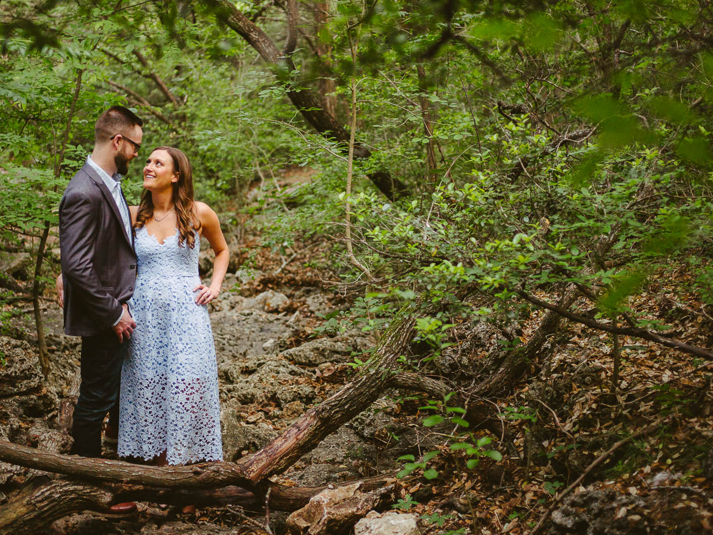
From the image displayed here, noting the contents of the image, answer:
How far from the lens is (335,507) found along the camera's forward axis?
3376mm

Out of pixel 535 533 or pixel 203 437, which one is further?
pixel 203 437

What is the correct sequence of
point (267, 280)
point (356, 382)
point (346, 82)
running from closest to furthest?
point (346, 82)
point (356, 382)
point (267, 280)

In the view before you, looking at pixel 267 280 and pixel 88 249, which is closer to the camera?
pixel 88 249

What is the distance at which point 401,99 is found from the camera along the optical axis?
676cm

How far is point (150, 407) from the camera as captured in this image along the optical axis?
145 inches

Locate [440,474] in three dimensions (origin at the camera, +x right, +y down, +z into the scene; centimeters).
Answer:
(59, 145, 393)

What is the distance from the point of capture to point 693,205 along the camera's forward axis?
2953 mm

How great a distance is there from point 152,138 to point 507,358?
30.3ft

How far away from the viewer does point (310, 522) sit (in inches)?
132

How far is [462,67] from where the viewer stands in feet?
18.7

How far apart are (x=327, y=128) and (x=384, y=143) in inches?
41.9

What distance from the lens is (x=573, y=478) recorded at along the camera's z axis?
3172 mm

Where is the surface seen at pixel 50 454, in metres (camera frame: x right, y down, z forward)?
(-1.83, 1.12, 3.21)

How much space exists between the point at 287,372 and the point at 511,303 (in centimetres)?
332

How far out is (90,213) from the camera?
11.2 feet

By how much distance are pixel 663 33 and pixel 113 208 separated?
4.34 metres

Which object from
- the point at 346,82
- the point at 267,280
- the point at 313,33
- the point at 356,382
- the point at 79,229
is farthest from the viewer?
the point at 267,280

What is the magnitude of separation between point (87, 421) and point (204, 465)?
0.82 meters

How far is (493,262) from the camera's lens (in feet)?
8.73

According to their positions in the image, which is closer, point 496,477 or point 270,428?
point 496,477

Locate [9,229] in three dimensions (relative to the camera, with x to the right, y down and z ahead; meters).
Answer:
(-3.08, -0.34, 4.72)

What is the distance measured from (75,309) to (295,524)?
6.33 feet
